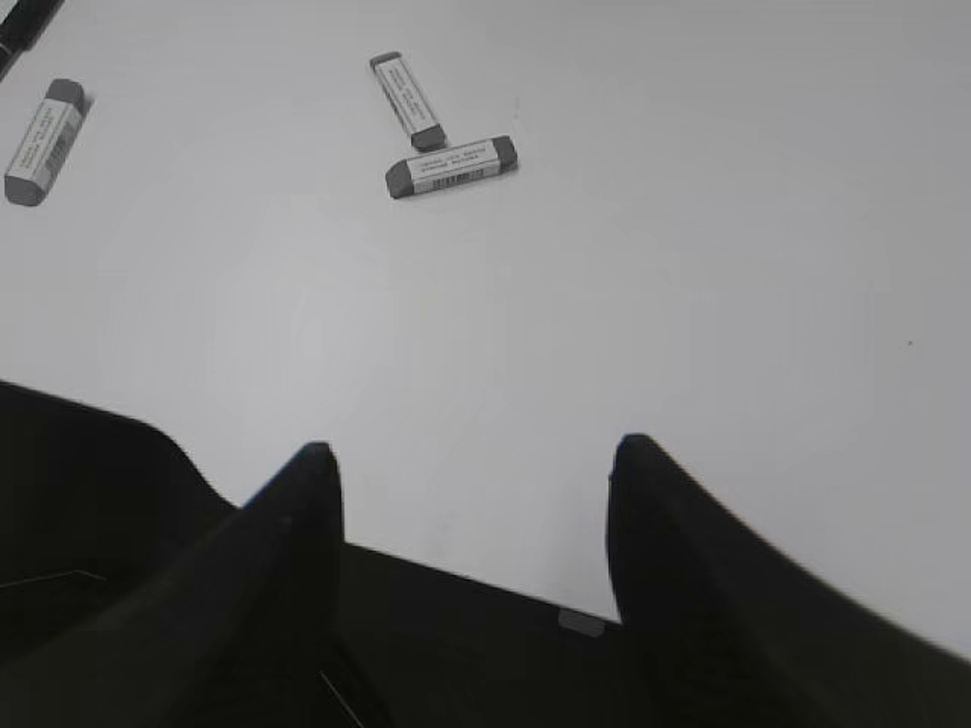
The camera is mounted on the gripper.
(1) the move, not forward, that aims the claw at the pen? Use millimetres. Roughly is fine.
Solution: 227 mm to the left; 59 mm up
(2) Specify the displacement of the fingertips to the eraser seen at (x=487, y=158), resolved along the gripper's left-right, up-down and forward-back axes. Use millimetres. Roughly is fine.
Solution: 8 mm to the right; 2 mm up; 268 mm forward
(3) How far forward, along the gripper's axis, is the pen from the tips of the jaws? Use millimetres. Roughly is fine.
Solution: 317 mm
